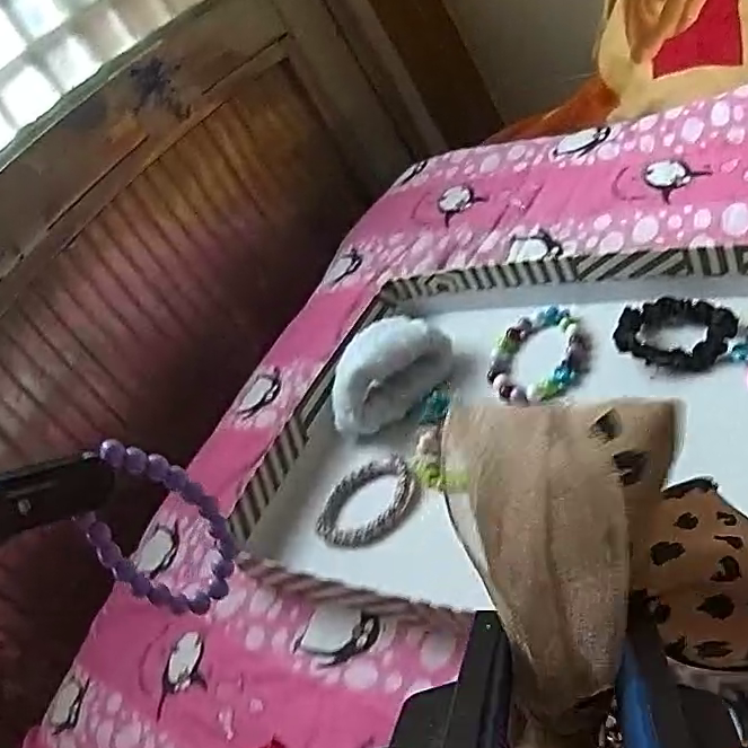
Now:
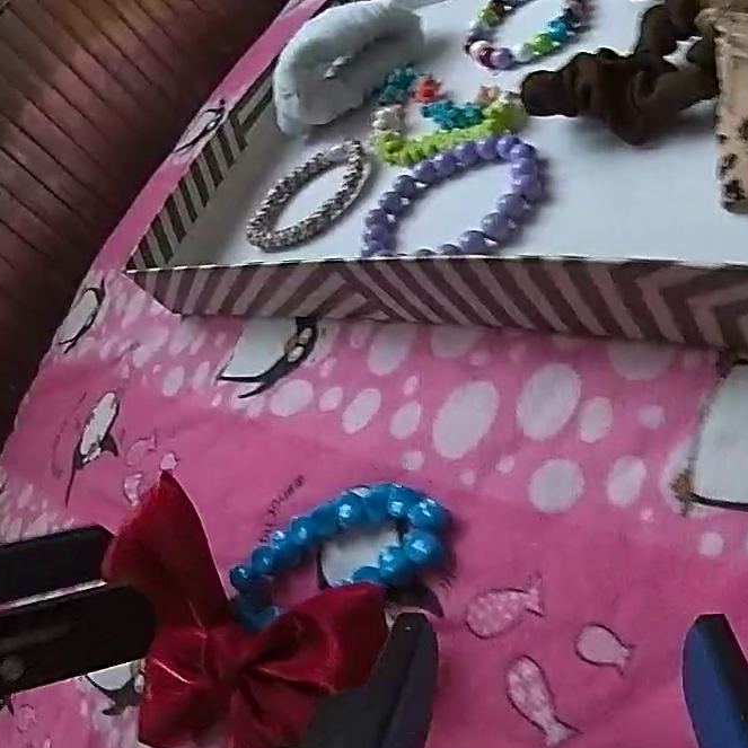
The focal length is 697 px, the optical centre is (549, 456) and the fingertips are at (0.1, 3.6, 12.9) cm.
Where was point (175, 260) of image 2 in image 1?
[256, 542]
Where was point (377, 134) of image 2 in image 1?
[419, 457]
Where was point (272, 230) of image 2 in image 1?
[335, 528]
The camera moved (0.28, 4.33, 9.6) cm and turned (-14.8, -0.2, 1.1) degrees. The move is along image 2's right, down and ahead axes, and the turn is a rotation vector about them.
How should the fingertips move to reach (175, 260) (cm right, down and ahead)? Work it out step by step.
In image 1: (256, 542)
Lens distortion: too large to triangulate
Estimated depth ≈ 27.9 cm
Right of the camera ≈ -17.2 cm
Down from the camera ≈ -9.1 cm
From the fingertips = (right, down, depth) - fingertips = (-17.2, -9.1, 27.9) - (0.1, 3.6, 12.9) = (-17.3, -12.7, 15.0) cm
Would closing now pinch that exact spot? no
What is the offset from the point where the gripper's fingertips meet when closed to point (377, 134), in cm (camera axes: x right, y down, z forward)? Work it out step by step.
In image 1: (419, 457)
Lens distortion: too large to triangulate
Estimated depth ≈ 26.9 cm
Right of the camera ≈ -7.4 cm
Down from the camera ≈ -13.8 cm
From the fingertips = (right, down, depth) - fingertips = (-7.4, -13.8, 26.9) - (0.1, 3.6, 12.9) = (-7.5, -17.4, 14.0) cm
Would closing now pinch that exact spot? no
